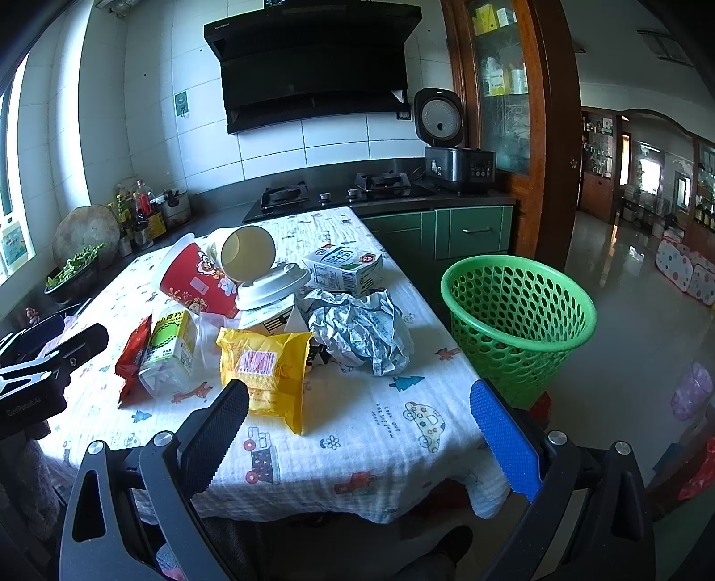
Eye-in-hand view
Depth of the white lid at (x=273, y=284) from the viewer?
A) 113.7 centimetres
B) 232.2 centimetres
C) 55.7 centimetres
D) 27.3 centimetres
D
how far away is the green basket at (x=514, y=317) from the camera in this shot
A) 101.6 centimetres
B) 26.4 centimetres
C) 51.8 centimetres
C
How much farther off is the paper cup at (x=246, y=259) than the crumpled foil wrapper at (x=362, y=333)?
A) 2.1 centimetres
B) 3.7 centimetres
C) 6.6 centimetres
C
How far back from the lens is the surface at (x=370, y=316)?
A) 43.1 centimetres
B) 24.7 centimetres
B
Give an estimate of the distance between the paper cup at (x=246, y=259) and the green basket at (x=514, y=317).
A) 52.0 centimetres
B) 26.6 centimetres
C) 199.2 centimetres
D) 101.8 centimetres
A
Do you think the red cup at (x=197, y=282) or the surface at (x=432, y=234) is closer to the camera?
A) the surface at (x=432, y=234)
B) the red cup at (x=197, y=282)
B
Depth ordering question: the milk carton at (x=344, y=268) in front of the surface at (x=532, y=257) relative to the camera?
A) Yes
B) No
A
